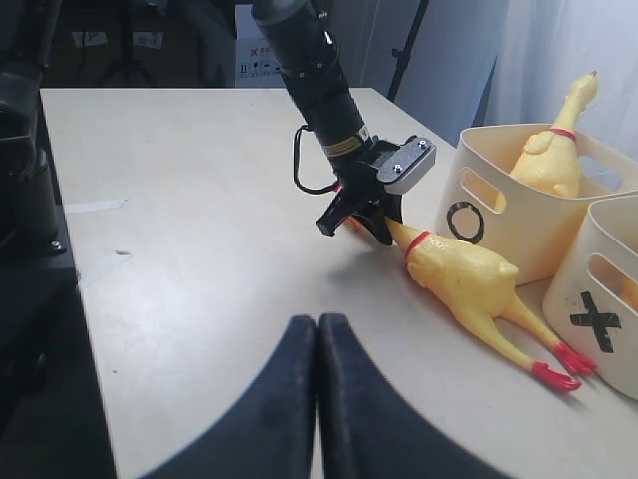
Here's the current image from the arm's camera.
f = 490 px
Tell me if pixel x=485, y=342 is nearer to the camera than 83 cm. Yes.
closer one? pixel x=517, y=143 / pixel x=269, y=29 Pixel x=269, y=29.
Which sits further from the lens, pixel x=213, y=20 or pixel x=261, y=300? Pixel x=213, y=20.
Depth reading at pixel x=427, y=334 in cm? About 53 cm.
Tell me how far into the scene pixel x=352, y=226 sits, measured from the camera. Measure in cm. About 67 cm.
Quick check: how far is pixel x=427, y=334 from pixel x=261, y=300 in cm? About 18 cm.
